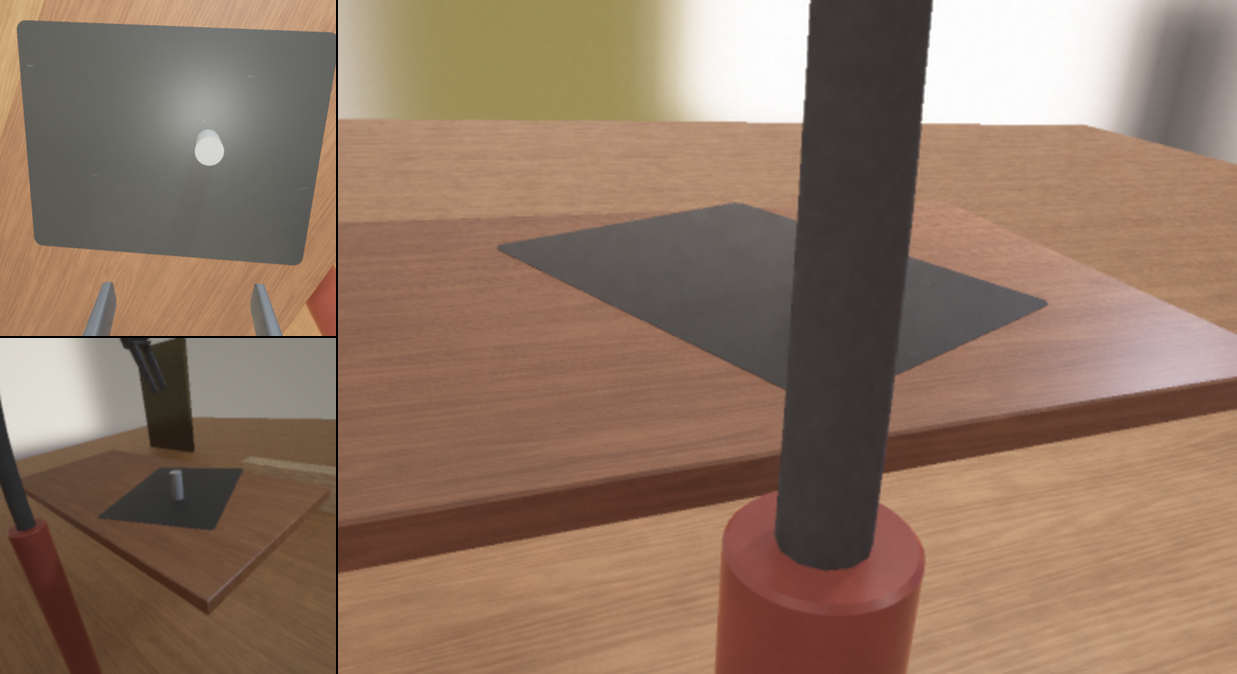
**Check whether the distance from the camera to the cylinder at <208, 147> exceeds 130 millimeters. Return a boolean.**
true

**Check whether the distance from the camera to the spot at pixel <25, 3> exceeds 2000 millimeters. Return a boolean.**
false

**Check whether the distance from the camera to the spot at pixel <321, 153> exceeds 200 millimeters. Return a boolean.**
true

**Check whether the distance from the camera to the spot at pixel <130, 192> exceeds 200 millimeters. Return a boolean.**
true

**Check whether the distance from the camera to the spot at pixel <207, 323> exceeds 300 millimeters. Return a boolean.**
true

